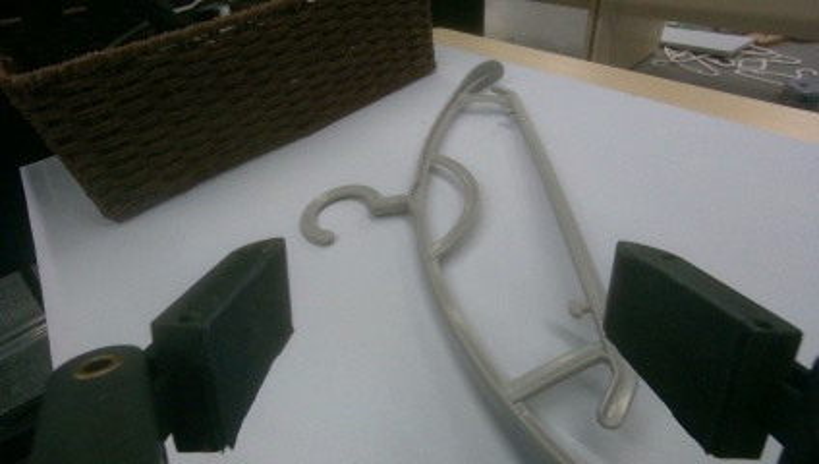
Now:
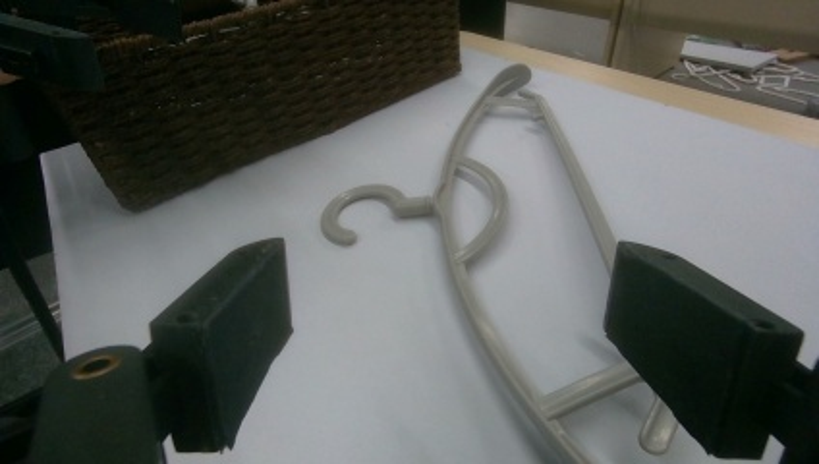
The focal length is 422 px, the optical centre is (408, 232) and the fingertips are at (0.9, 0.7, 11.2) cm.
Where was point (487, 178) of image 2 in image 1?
[460, 175]
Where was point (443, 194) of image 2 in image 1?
[417, 191]
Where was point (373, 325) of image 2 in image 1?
[352, 322]
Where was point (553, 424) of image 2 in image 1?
[518, 406]
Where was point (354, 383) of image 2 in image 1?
[336, 380]
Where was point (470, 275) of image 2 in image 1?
[443, 270]
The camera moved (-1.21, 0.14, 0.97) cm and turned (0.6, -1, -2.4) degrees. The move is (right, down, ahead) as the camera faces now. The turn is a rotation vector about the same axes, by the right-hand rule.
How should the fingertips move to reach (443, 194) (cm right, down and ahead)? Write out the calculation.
Match in image 1: (417, 191)
Lens distortion: small
Corrected for the turn = (417, 191) rotated by (-0.6, 1, 2.4) degrees = (426, 196)
Parallax in x = 426 - 443 = -17 px
Pixels from centre = 426 - 408 = 18 px
Depth = (focal length * move right - pixels from centre * move ahead) / parallax = (422 * (-1.21) - 18 * 0.97) / (-17) = (-510.62 - 17.46) / (-17) = -528.08 / (-17) = 31.1 cm
Right of the camera = (x - centre x) * depth / focal length = (443 - 408) * 31.1 / 422 = 2.6 cm
Down from the camera = (y - centre y) * depth / focal length = (194 - 232) * 31.1 / 422 = -2.8 cm
Offset = (right, down, depth) - fingertips = (2.6, -2.8, 31.1) - (0.9, 0.7, 11.2) = (1.7, -3.5, 19.9) cm
Would the fingertips close on that exact spot? no
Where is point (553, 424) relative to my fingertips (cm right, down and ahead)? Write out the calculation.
Match in image 1: (518, 406)
Lens distortion: small
Corrected for the turn = (518, 406) rotated by (-0.6, 1, 2.4) degrees = (519, 417)
Parallax in x = 519 - 553 = -34 px
Pixels from centre = 519 - 408 = 111 px
Depth = (focal length * move right - pixels from centre * move ahead) / parallax = (422 * (-1.21) - 111 * 0.97) / (-34) = (-510.62 - 107.67) / (-34) = -618.29 / (-34) = 18.2 cm
Right of the camera = (x - centre x) * depth / focal length = (553 - 408) * 18.2 / 422 = 6.3 cm
Down from the camera = (y - centre y) * depth / focal length = (424 - 232) * 18.2 / 422 = 8.3 cm
Offset = (right, down, depth) - fingertips = (6.3, 8.3, 18.2) - (0.9, 0.7, 11.2) = (5.4, 7.6, 7.0) cm
Would the fingertips close on that exact spot? no
